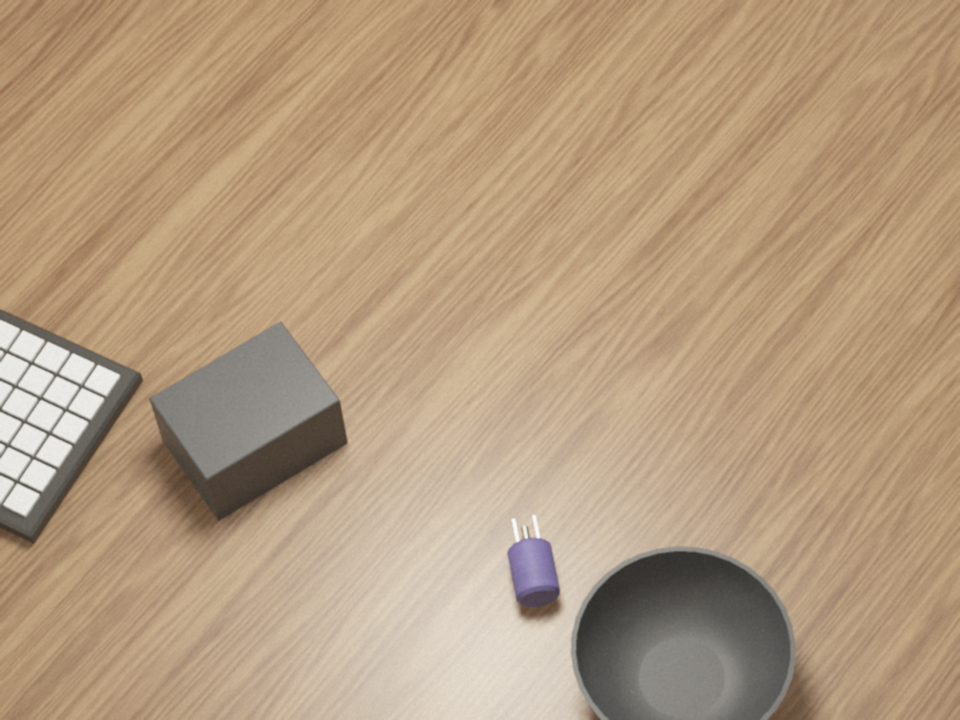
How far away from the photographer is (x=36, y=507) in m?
1.712

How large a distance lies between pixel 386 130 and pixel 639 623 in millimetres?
403

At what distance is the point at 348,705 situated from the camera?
5.419 ft

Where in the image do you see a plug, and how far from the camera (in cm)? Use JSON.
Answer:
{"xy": [533, 569], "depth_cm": 166.1}

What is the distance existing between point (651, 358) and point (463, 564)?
0.186 m

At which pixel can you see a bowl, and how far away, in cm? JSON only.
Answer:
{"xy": [683, 640], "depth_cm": 165.8}

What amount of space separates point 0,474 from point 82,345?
0.359ft

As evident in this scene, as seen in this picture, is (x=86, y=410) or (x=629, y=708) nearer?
(x=629, y=708)

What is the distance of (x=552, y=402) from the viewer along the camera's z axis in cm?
174.8

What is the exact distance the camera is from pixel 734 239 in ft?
5.911

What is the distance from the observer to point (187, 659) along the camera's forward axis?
65.82 inches

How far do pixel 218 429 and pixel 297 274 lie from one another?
0.161 meters

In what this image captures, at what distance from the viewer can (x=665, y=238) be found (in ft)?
5.921

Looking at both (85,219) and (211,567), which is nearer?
(211,567)

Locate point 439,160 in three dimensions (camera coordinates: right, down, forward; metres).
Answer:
(-0.027, -0.133, 1.844)

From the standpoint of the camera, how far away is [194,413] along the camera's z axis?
169.0cm

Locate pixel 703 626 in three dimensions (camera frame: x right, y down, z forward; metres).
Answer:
(0.134, 0.160, 1.661)

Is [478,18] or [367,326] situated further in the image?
[478,18]

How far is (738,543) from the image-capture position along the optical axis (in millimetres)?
1693
